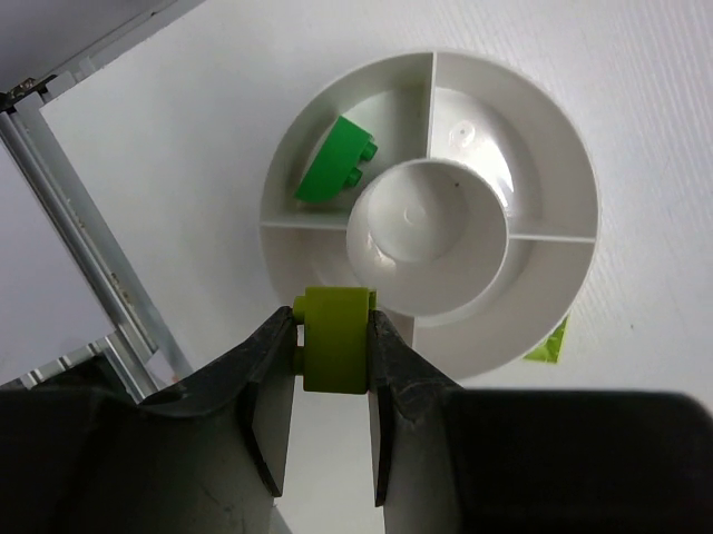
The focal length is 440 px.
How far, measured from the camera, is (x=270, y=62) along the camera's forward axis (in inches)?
10.60

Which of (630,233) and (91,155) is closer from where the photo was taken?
(630,233)

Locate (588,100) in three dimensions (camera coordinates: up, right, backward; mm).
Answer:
(101, 142, -256)

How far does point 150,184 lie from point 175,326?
10.3cm

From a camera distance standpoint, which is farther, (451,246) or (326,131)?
(451,246)

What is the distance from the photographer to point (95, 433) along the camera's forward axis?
0.04m

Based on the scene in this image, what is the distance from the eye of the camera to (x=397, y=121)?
0.818 ft

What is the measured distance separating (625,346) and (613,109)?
0.499 feet

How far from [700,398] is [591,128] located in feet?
0.65

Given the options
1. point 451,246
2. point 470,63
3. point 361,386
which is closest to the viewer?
point 361,386

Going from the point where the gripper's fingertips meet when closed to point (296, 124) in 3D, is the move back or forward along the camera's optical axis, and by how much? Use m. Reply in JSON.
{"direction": "forward", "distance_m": 0.037}

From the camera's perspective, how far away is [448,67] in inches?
7.47

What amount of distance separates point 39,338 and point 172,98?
0.21m

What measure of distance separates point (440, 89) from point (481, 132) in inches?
1.33

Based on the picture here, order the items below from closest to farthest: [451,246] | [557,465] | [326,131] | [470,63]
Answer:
[557,465] → [470,63] → [326,131] → [451,246]

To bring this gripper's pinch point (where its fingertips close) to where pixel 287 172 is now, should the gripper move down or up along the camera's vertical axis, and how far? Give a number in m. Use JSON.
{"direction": "up", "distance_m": 0.064}

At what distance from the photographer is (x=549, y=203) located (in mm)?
230

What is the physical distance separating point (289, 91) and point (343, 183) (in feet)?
0.29

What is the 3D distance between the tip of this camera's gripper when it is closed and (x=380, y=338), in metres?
0.04

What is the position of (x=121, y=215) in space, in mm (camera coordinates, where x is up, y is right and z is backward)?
(39, -159, -305)

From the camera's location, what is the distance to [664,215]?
0.27m

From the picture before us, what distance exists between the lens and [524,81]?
0.18 meters

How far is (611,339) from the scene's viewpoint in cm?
28.8

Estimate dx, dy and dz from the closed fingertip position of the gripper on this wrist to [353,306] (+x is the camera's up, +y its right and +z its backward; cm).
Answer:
(0.6, 0.7, 1.6)

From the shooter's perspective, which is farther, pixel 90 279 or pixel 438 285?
pixel 90 279

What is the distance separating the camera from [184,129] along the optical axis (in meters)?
0.28

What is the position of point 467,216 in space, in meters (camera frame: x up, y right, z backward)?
(0.031, 0.067, -0.244)
